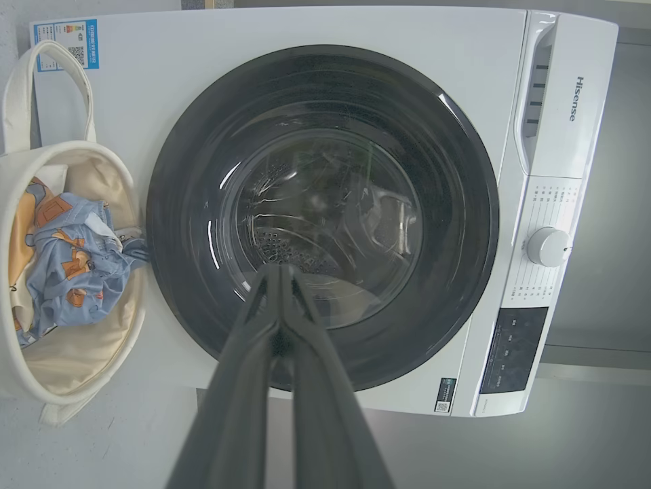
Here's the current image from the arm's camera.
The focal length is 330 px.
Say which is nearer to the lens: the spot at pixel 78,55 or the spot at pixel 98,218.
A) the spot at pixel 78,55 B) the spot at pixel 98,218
B

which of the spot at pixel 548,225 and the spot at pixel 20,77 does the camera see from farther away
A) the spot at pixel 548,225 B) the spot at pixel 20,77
A

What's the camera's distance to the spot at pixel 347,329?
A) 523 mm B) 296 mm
A

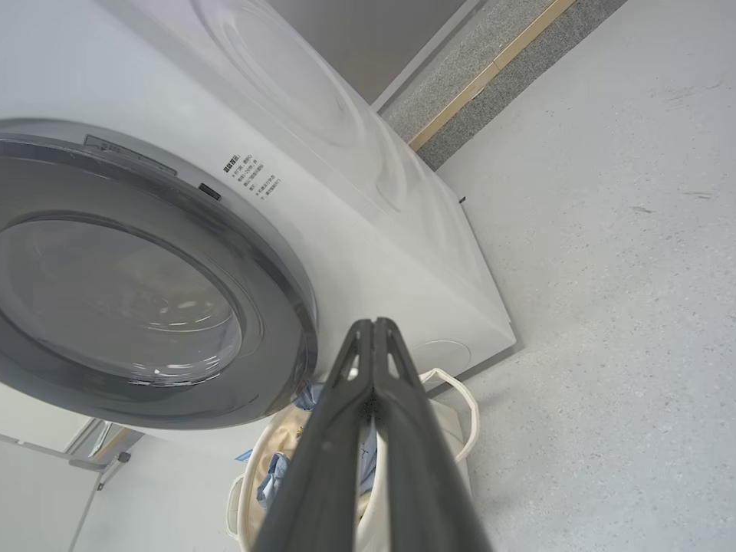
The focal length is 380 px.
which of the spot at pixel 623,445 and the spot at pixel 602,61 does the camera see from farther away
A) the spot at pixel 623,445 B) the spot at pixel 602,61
B

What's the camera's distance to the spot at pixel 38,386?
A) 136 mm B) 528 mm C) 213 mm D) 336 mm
B

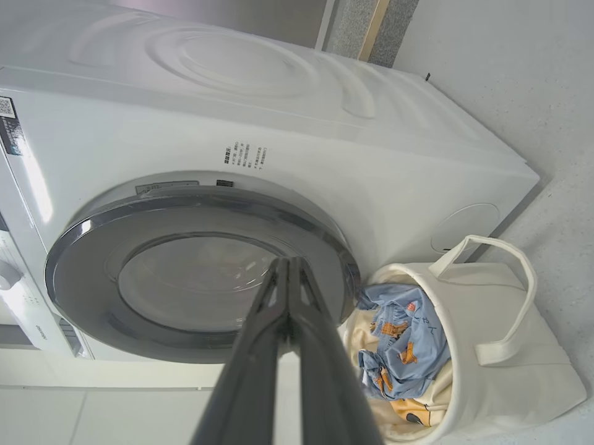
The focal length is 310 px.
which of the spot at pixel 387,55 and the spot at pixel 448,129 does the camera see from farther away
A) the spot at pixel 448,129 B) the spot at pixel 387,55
B

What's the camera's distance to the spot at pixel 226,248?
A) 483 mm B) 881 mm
A

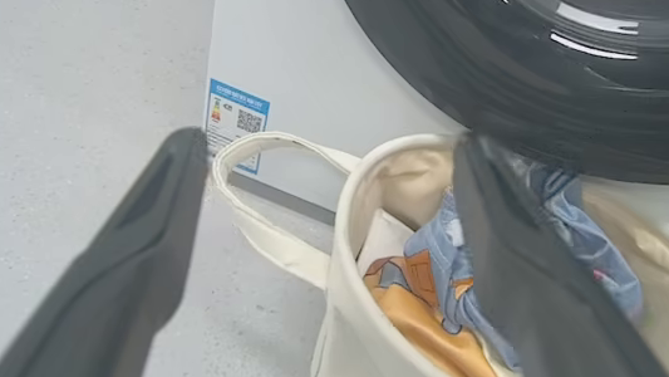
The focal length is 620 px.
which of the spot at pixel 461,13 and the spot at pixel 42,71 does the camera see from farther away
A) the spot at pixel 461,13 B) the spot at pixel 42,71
B

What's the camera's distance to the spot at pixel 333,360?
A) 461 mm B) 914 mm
A

